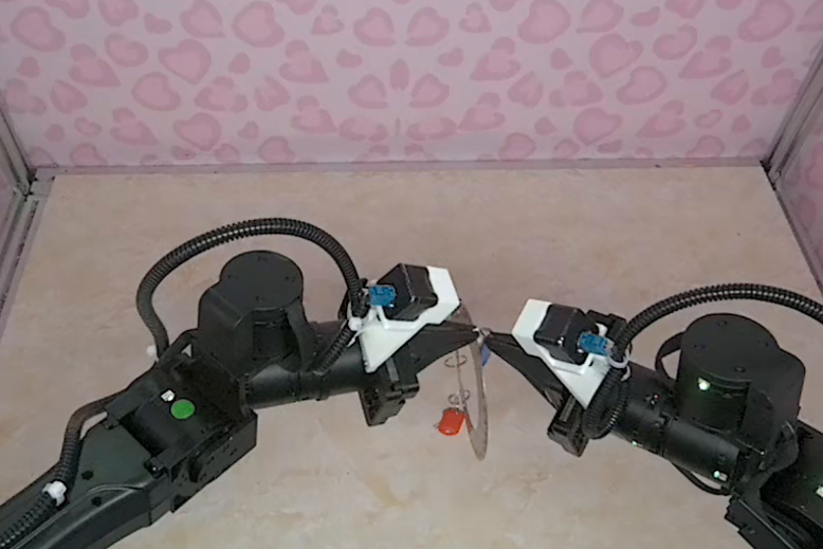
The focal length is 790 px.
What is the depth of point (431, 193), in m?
1.200
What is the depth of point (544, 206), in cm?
118.4
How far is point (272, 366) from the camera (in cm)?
57.1
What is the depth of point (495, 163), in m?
1.258
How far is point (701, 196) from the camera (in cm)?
120.0
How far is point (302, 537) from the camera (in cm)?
87.3
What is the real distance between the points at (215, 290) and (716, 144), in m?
0.991
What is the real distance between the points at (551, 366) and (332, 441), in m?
0.453
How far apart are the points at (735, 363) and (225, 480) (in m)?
0.608
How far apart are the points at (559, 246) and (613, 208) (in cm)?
12.2
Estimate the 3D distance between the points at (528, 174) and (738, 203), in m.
0.319
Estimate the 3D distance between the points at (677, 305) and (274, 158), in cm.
83.9
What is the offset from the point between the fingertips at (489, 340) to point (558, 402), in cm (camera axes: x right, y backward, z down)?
4.6, 4.6, 4.3
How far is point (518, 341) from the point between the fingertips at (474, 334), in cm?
9.3
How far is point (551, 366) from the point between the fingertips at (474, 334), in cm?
10.3
